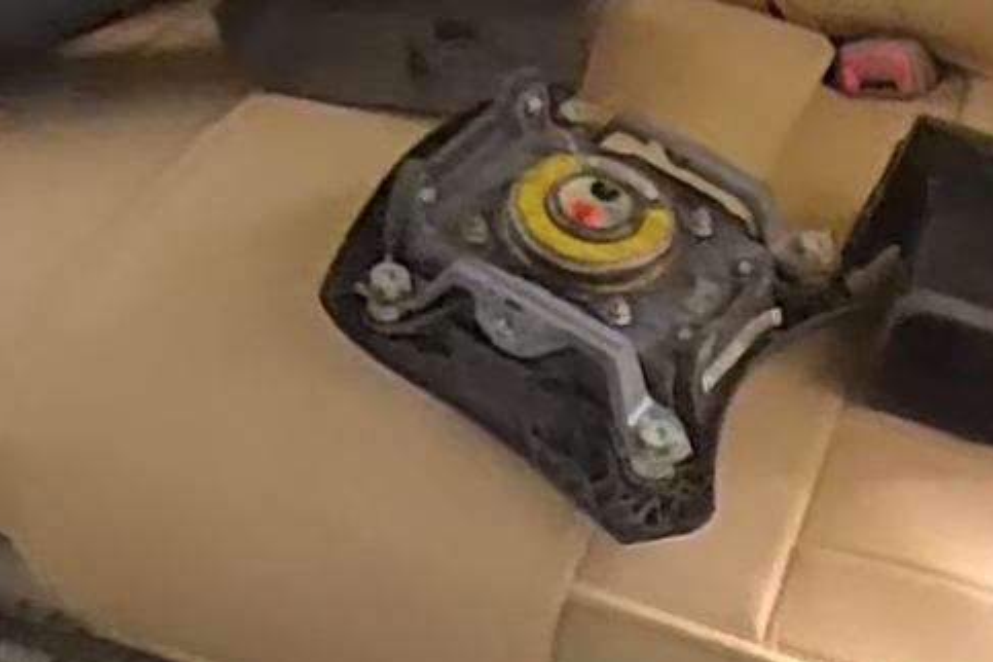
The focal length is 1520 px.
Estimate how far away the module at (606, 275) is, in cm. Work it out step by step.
Edges: (344, 236), (714, 509)
Physical size ≈ 19.1 cm
Apparent size = √((714 - 344)² + (509 - 236)²) = 460 px
Depth = focal length · physical size / apparent size = 1520 · 19.1 / 460 = 63.1 cm
